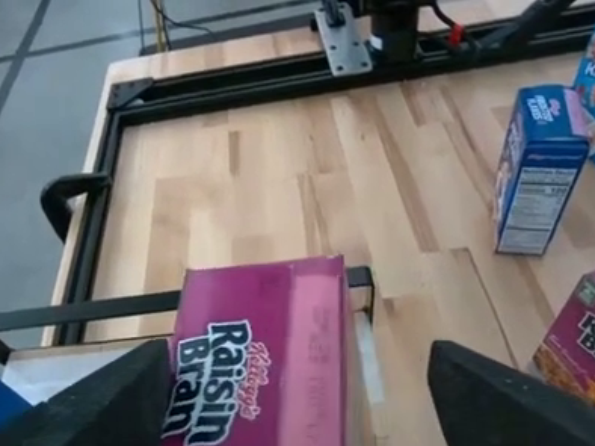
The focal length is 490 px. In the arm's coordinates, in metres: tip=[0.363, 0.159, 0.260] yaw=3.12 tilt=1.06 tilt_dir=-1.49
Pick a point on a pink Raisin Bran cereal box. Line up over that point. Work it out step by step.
Pink Raisin Bran cereal box: pixel (252, 393)
Spot straight below the gripper: (301, 360)
Offset right in the picture: about -0.010 m
Offset up in the picture: about -0.010 m
Picture right, in the arm's axes = (cos(yaw), sin(yaw)) = (cos(3.12), sin(3.12)) = (-1.000, 0.022)
Picture up, in the arm's axes = (-sin(yaw), cos(yaw)) = (-0.022, -1.000)
Move = offset right * picture right + offset up * picture up = -0.010 * (-1.000, 0.022) + (-0.010) * (-0.022, -1.000) = (0.010, 0.010) m
Target = tip + move = (0.363, 0.159) + (0.010, 0.010) = (0.373, 0.169) m
Length of the move = sqrt(0.010^2 + 0.010^2) = 0.014 m
Lined up before moving (within 0.02 m)? 0.014 < 0.02, so yes
